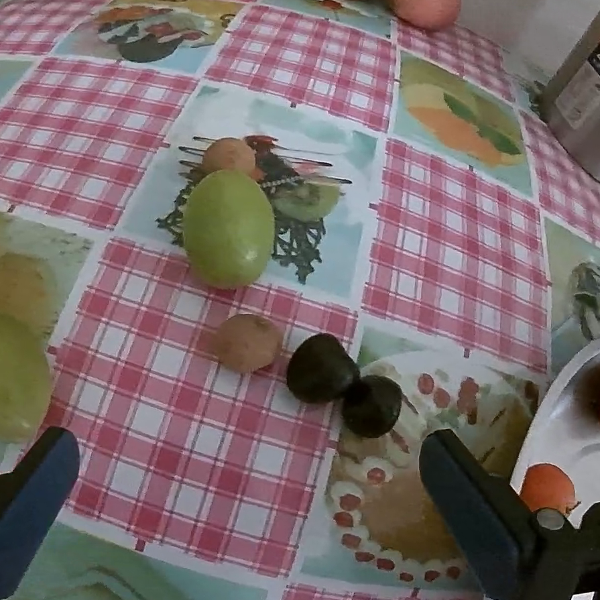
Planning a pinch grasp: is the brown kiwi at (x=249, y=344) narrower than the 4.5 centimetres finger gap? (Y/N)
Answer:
Y
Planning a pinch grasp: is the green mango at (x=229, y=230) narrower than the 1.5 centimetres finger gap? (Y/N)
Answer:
N
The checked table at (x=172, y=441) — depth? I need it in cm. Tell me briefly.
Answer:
Approximately 15.9 centimetres.
